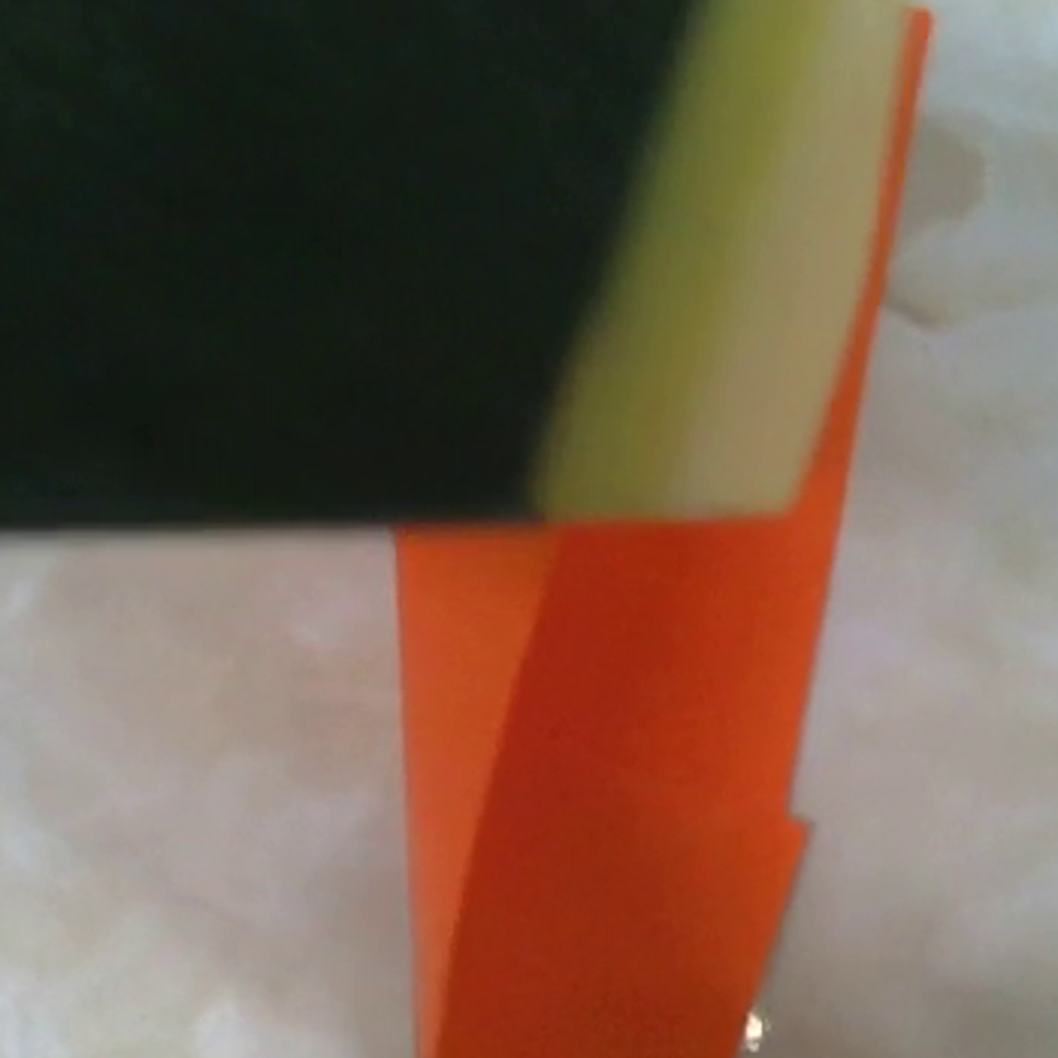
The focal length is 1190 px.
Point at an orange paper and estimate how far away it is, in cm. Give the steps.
Pixel: (603, 675)
Endpoints: (404, 663), (799, 724)
Span in the image = sqrt((799 - 404)**2 + (724 - 663)**2) = 400 px
Actual span ~ 4.5 cm
Depth = focal length * actual span / span in the image = 1190 * 4.5 / 400 = 13.4 cm
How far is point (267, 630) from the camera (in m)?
0.15
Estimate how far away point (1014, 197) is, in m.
0.14
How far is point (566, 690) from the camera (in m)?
0.13
